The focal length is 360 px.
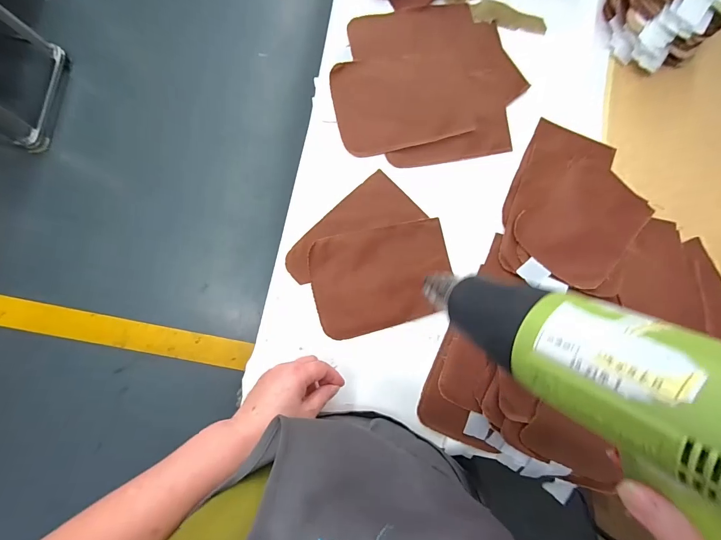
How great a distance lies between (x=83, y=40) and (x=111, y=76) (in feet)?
0.41

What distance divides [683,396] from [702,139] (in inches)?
22.90

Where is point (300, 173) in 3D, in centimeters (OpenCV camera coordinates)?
(-8.2, -13.1, 49.4)

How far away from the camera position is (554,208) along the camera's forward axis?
0.50m

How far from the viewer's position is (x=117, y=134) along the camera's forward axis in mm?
1395

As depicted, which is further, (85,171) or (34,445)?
(85,171)

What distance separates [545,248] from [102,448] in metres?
1.45

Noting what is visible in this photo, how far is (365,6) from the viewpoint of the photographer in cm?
52.0

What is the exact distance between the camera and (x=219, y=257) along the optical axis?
176.2cm

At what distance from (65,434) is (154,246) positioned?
800 millimetres

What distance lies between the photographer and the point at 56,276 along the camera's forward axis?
140.2cm

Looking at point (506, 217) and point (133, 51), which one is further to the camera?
point (133, 51)

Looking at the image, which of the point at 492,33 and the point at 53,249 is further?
the point at 53,249

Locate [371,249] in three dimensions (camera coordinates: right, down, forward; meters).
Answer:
(0.014, -0.027, 0.478)

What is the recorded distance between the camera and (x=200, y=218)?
5.473ft

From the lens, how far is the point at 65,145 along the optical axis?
1.26 metres

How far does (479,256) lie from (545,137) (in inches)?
7.91

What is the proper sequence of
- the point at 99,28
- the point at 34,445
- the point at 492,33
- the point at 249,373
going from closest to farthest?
the point at 249,373 → the point at 492,33 → the point at 34,445 → the point at 99,28

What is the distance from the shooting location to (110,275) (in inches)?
61.28

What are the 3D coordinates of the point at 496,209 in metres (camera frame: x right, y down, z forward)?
(0.190, -0.085, 0.504)

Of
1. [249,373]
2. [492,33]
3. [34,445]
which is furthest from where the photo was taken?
[34,445]

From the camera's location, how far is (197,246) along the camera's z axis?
1.74m

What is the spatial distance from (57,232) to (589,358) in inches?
67.88
